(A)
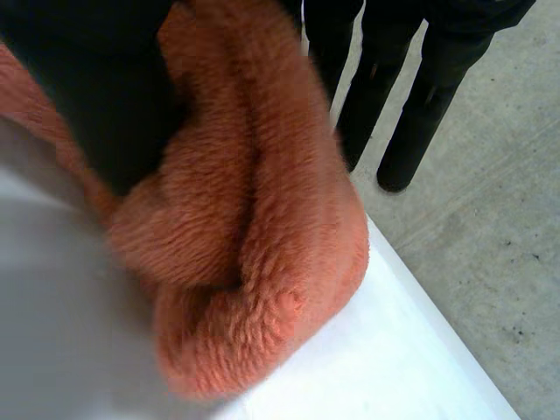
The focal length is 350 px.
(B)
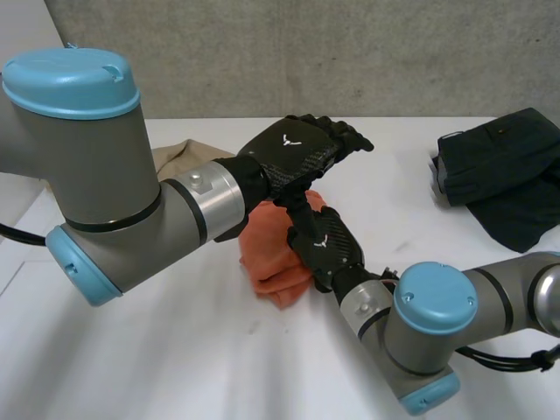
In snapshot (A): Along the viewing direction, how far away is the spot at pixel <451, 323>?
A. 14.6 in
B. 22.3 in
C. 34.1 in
B
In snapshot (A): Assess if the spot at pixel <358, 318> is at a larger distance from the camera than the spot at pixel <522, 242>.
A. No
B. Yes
A
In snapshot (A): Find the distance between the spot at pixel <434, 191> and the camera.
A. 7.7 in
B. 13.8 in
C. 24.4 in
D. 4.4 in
C
